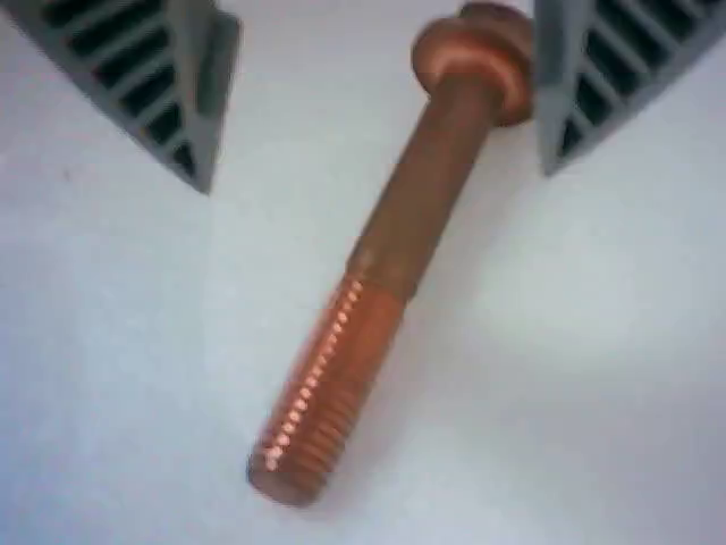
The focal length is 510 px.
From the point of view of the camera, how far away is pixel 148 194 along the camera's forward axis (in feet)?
0.450

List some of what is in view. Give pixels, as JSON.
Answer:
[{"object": "copper bolt", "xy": [391, 256]}]

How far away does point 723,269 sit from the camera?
0.181 metres
